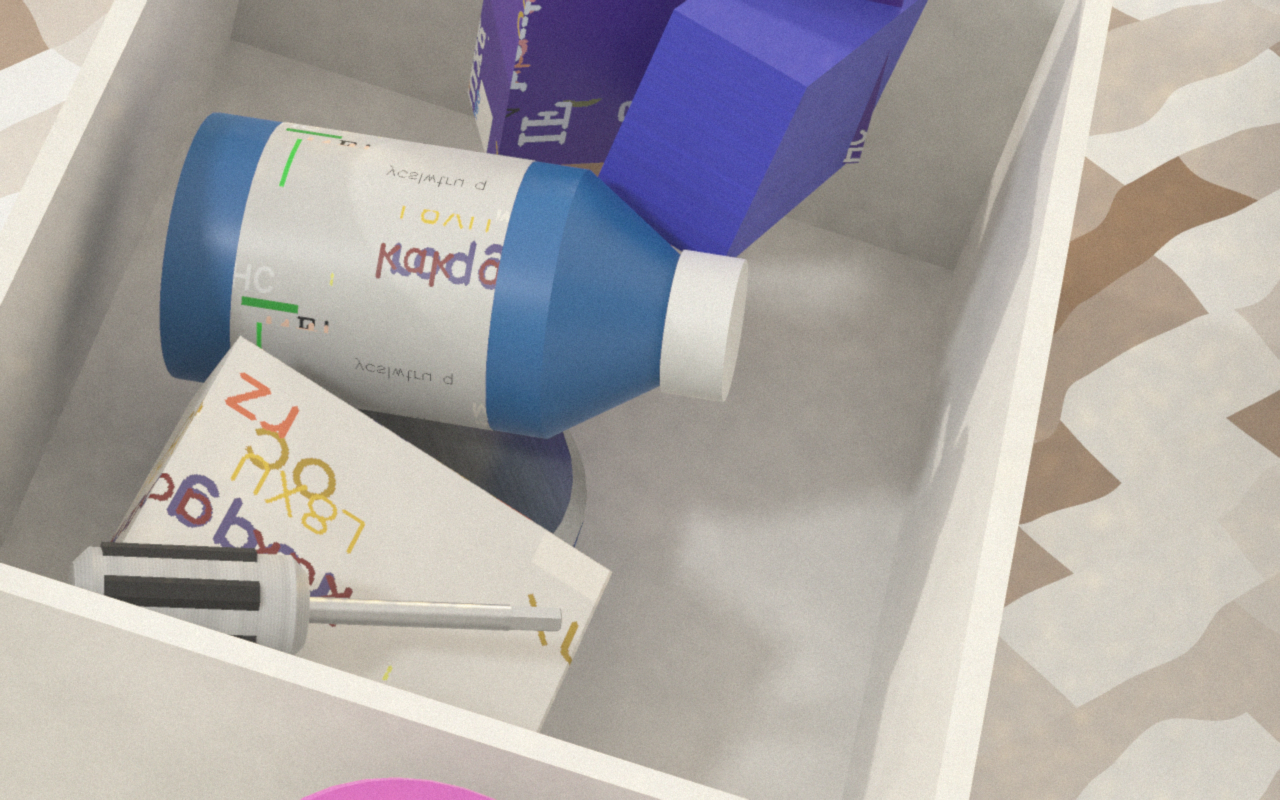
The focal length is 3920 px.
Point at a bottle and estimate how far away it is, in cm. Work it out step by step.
Location: (436, 279)
Opposite edges: (166, 239), (740, 332)
Span in the image = sqrt((740 - 166)^2 + (332 - 239)^2) = 581 px
Physical span: about 11.9 cm
Distance = focal length * physical span / span in the image = 3920 * 11.9 / 581 = 80.3 cm
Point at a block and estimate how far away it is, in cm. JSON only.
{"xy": [749, 112], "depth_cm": 81.2}
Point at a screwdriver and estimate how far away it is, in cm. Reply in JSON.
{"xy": [267, 595], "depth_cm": 73.0}
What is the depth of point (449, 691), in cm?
76.4
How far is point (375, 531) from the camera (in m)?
0.775
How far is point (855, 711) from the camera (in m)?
0.862
